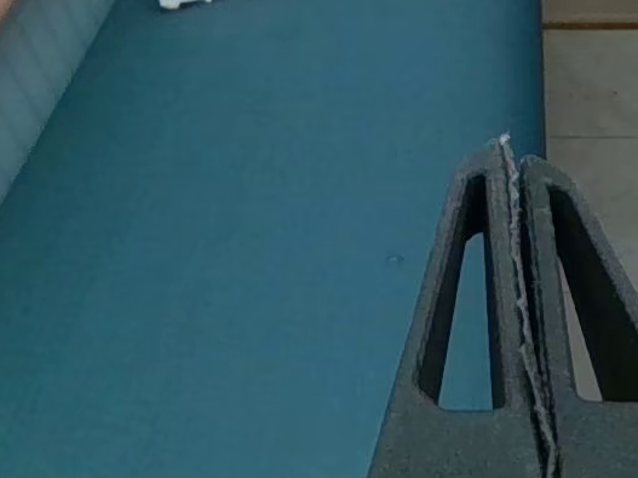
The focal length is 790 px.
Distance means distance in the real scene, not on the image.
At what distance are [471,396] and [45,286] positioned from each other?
370 millimetres

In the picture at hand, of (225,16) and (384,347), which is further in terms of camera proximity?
(225,16)

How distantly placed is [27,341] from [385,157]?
1.096 feet

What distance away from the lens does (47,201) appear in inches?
29.89

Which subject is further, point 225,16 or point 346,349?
point 225,16

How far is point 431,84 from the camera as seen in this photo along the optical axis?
2.552 feet

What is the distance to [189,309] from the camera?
0.65 meters

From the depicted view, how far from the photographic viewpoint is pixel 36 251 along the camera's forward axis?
2.374 feet

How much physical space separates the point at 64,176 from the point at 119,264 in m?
0.14

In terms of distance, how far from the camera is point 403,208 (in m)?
0.68

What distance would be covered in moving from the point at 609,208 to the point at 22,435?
3.008ft

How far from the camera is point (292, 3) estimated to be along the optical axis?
903 millimetres

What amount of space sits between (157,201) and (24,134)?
169 millimetres

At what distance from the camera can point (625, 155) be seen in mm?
1261

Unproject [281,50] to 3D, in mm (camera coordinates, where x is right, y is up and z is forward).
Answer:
(-37, 205, 850)

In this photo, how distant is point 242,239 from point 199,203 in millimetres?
64

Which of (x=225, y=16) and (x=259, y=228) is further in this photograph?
(x=225, y=16)

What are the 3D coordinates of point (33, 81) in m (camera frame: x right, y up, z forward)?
(-0.277, 0.157, 0.816)

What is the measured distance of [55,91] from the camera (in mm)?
851

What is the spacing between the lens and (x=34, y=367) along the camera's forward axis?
2.111 feet

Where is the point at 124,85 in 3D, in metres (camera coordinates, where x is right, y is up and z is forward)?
(-0.199, 0.163, 0.853)
